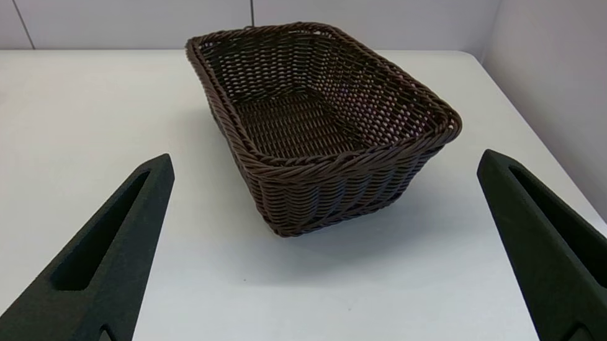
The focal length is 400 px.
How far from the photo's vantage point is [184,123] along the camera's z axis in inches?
20.02

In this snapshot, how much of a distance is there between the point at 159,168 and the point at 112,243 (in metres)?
0.03

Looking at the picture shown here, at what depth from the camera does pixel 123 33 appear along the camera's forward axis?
0.69m

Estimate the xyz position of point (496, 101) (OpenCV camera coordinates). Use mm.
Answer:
(260, -92, 551)

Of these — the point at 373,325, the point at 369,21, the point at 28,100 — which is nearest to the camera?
the point at 373,325

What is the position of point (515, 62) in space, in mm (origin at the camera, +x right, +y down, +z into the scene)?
(315, -161, 612)

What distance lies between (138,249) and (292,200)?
0.22 metres

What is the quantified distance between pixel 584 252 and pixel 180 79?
1.988ft

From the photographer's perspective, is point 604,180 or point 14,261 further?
point 604,180

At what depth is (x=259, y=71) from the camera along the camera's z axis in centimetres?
52.4

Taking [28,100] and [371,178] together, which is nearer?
[371,178]

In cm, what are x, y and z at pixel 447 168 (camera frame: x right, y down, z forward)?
(15.2, -0.1, 42.9)

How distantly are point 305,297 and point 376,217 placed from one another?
10.9cm

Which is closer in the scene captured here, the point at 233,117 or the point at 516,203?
the point at 516,203

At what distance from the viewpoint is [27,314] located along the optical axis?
0.07m

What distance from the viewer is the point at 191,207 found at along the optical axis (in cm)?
37.9

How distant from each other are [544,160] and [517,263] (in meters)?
0.40

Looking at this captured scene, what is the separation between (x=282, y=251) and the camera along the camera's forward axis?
0.34m

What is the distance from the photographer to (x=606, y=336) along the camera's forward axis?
0.235 ft

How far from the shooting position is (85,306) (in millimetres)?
69

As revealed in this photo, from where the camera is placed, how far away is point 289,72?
1.773 feet

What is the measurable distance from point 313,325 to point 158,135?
12.37 inches

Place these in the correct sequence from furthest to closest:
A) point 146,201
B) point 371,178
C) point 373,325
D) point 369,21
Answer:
point 369,21 → point 371,178 → point 373,325 → point 146,201
